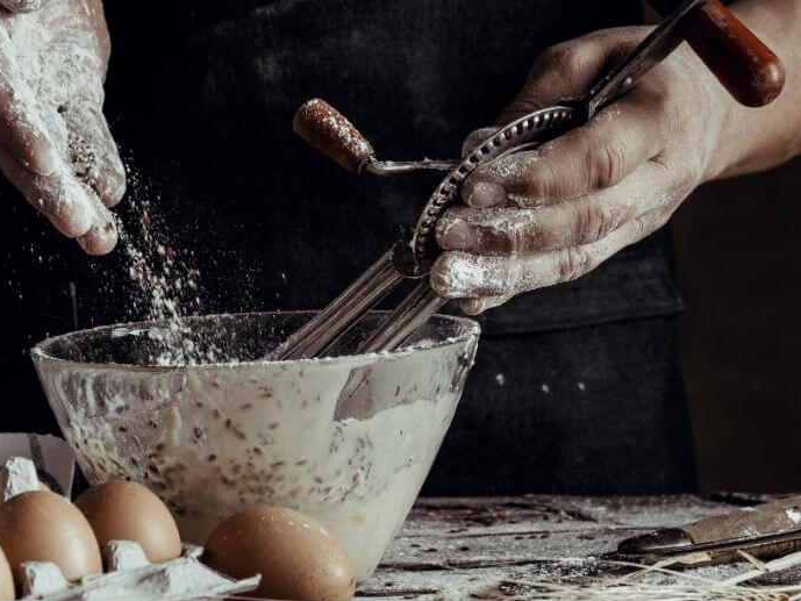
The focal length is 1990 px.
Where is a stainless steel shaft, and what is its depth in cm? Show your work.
Pixel: (341, 312)
Endpoints: (264, 358), (393, 267)
Apparent size = sqrt((393 - 264)**2 + (358 - 267)**2) = 158 px
Actual size ~ 6.8 cm
Distance from the camera = focal length * actual size / apparent size = 1990 * 6.8 / 158 = 85.6 cm
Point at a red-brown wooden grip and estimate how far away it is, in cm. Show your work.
Pixel: (331, 134)
Endpoints: (299, 107), (366, 162)
Apparent size = sqrt((366 - 299)**2 + (162 - 107)**2) = 87 px
Actual size ~ 3.8 cm
Distance from the camera = focal length * actual size / apparent size = 1990 * 3.8 / 87 = 86.9 cm
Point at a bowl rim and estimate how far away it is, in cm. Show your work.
Pixel: (231, 365)
Endpoints: (29, 355), (479, 334)
Apparent size = sqrt((479 - 29)**2 + (355 - 334)**2) = 450 px
Actual size ~ 19.1 cm
Distance from the camera = focal length * actual size / apparent size = 1990 * 19.1 / 450 = 84.5 cm
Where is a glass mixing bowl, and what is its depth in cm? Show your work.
Pixel: (262, 421)
Endpoints: (49, 400), (443, 435)
Apparent size = sqrt((443 - 49)**2 + (435 - 400)**2) = 396 px
Actual size ~ 16.1 cm
Distance from the camera = focal length * actual size / apparent size = 1990 * 16.1 / 396 = 80.9 cm
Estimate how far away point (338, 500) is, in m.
0.816
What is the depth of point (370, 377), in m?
0.805
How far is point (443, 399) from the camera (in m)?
0.844
